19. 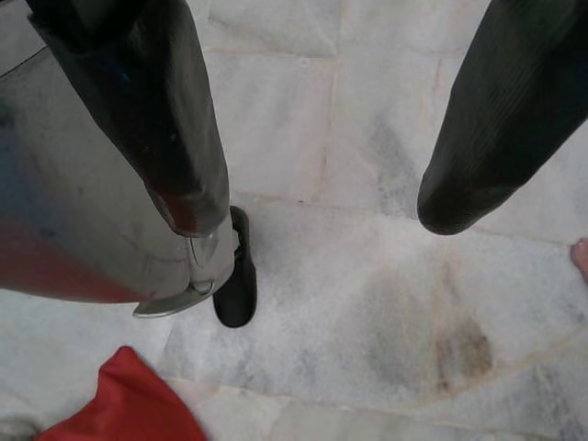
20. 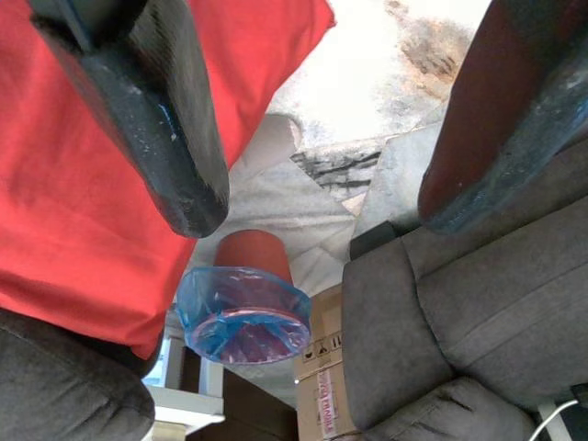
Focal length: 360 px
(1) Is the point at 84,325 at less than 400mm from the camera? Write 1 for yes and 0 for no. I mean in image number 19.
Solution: 0
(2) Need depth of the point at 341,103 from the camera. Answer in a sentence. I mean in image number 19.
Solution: The photo places the point at 341,103 at a depth of 632mm.
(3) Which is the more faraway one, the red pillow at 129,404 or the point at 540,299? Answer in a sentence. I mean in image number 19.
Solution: Of the red pillow at 129,404 and the point at 540,299, the one sitting further away is the point at 540,299.
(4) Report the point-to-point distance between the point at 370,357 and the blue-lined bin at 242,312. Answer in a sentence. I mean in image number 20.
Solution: The actual distance between the point at 370,357 and the blue-lined bin at 242,312 is close to 289mm.
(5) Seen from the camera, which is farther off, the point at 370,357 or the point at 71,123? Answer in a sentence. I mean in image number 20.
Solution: As for the point at 370,357 and the point at 71,123, the farther away is the point at 370,357.
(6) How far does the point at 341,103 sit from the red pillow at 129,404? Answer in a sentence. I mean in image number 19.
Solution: The real-world distance between the red pillow at 129,404 and the point at 341,103 is approximately 568mm.
